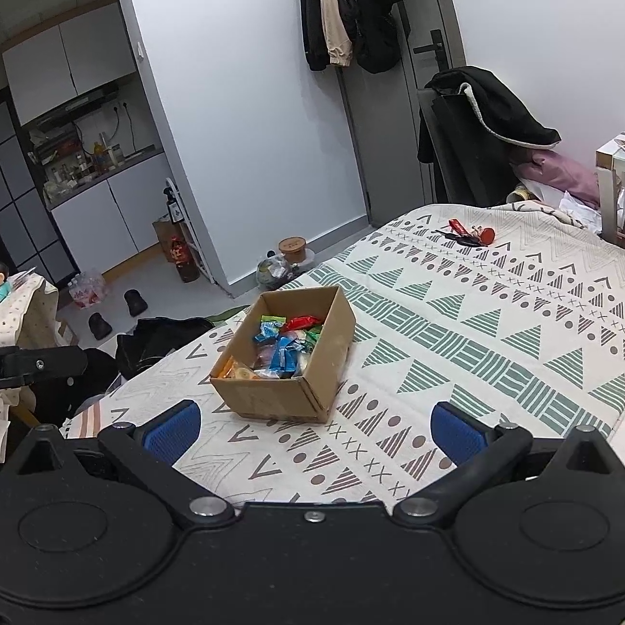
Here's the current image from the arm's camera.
- How far from the camera would you say the cardboard box at pixel (305, 398) is?
- I'd say 17.4 in.
- Quick one: depth of the patterned bedspread at pixel (538, 328)?
- Around 19.3 in.
- I'm curious how wide the cardboard box at pixel (305, 398) is.
- 7.1 in
